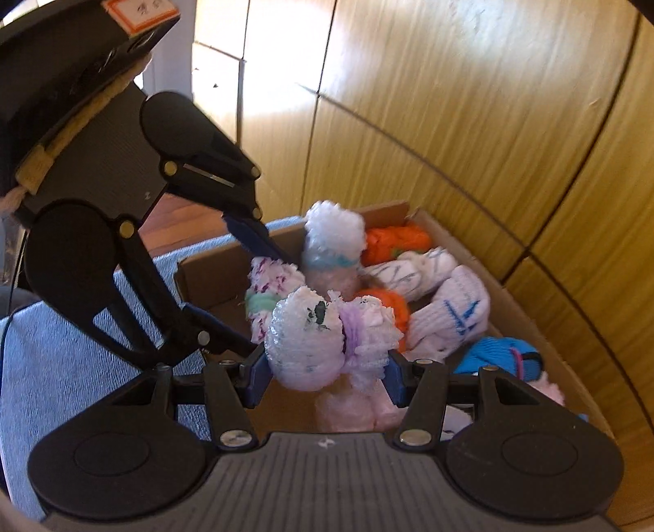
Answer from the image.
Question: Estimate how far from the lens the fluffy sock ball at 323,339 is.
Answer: 10.8 cm

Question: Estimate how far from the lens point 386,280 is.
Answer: 21.1 cm

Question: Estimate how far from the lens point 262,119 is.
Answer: 48.6 cm

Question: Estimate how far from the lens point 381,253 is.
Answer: 23.8 cm

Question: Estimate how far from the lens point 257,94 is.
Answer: 47.6 cm

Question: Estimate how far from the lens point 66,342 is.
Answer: 15.9 cm

